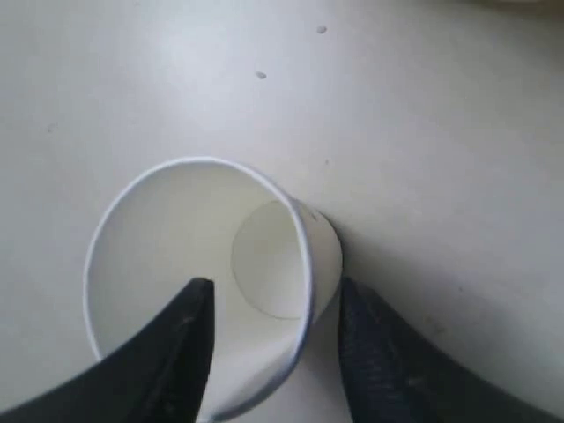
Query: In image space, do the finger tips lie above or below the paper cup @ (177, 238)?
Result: In the frame, the finger tips are below the paper cup @ (177, 238).
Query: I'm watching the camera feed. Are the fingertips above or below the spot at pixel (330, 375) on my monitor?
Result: In the image, the fingertips are above the spot at pixel (330, 375).
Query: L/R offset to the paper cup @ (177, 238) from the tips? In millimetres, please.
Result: It comes to 38 millimetres to the left.
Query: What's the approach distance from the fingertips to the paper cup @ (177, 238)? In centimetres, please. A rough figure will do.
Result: The paper cup @ (177, 238) is 5 centimetres ahead.
